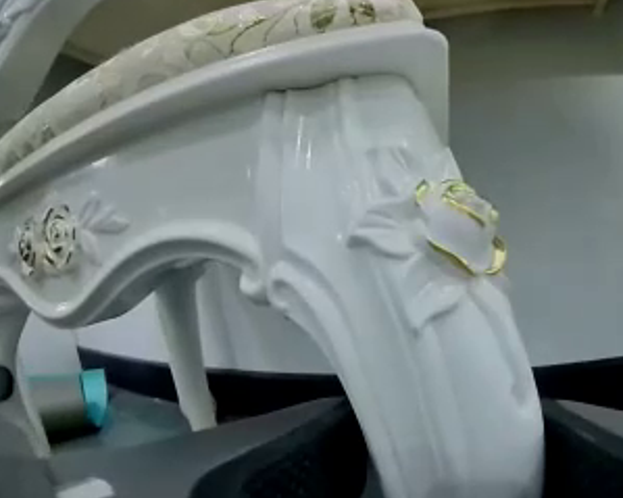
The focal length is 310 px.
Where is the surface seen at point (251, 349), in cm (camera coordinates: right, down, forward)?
(-12.7, 19.7, 66.0)

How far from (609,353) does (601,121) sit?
372 millimetres

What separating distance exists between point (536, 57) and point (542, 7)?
71 millimetres

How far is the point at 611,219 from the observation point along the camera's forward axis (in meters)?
0.306

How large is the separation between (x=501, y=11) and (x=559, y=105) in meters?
0.164

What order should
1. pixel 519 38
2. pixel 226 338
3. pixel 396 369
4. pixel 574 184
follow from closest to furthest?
1. pixel 396 369
2. pixel 519 38
3. pixel 574 184
4. pixel 226 338

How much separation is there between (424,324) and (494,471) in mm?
40

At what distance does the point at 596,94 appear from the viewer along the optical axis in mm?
296

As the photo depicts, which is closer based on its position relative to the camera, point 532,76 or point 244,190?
point 244,190

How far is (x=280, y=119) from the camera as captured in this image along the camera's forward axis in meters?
0.087

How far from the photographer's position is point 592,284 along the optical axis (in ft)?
1.079

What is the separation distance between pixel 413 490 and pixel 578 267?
0.452 m

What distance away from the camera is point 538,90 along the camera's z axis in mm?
345

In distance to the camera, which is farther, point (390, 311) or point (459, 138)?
point (459, 138)

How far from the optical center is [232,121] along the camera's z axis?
9.4 centimetres

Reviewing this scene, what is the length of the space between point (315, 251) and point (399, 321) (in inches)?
0.99

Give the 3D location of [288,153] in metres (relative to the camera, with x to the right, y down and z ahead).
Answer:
(-0.007, -0.025, 0.084)

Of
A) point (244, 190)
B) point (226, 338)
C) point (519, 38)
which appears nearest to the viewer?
point (244, 190)

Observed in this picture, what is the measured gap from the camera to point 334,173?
0.076 metres

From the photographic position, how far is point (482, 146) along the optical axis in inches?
15.73

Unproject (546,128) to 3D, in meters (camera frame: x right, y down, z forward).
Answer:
(0.324, -0.183, 0.345)

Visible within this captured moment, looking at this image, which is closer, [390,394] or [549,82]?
[390,394]

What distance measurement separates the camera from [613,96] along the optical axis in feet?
0.925
